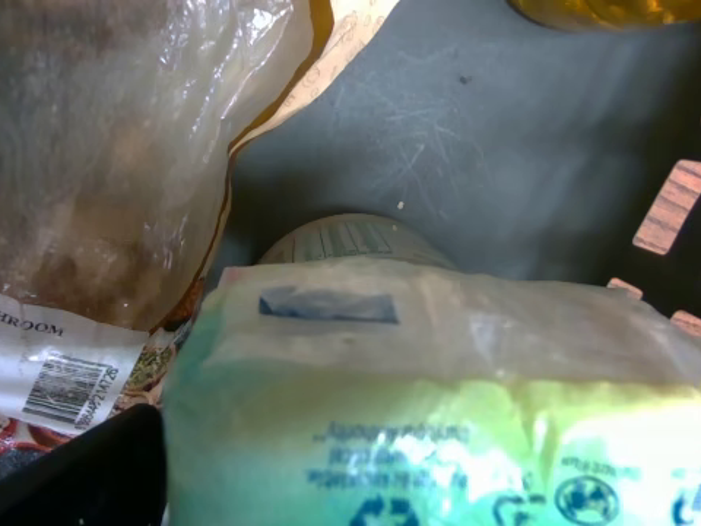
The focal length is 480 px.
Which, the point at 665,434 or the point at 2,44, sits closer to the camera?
the point at 665,434

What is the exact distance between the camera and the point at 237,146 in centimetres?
11.2

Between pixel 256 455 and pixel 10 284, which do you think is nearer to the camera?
pixel 256 455

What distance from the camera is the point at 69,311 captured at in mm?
103

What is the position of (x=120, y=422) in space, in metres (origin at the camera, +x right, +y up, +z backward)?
(-0.041, -0.028, -0.085)

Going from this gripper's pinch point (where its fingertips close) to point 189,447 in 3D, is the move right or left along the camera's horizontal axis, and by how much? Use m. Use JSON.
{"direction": "left", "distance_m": 0.022}

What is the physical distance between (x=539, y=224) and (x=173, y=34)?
0.364 ft

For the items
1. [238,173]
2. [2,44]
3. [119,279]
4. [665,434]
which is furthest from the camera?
[238,173]

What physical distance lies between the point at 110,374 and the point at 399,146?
9.4 cm

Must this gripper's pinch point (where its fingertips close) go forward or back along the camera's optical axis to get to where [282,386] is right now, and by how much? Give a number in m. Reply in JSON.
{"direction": "back", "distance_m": 0.040}

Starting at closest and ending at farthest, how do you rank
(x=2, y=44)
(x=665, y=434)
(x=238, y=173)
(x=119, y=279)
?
(x=665, y=434) → (x=2, y=44) → (x=119, y=279) → (x=238, y=173)

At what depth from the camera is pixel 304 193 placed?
13.4cm

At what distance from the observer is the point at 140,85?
9.4 centimetres

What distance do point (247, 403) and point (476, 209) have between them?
0.104 metres

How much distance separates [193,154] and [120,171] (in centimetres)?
1.5

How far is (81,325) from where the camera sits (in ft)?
0.342

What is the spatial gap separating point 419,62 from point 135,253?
8.7cm

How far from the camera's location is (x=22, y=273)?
3.85 inches

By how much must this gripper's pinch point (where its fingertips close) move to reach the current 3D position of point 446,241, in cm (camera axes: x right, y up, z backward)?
(2.6, 4.0, -4.8)

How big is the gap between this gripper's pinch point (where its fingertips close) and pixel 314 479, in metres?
0.046

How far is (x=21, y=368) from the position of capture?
105mm

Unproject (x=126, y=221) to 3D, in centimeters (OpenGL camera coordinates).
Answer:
(-4.8, 0.9, -10.3)

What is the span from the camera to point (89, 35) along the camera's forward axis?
0.089 meters

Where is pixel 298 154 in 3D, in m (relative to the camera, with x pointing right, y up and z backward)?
(-0.014, 0.030, -0.130)

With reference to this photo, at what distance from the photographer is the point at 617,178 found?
0.456ft

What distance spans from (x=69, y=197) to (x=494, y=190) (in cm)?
10.9

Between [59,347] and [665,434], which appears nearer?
[665,434]
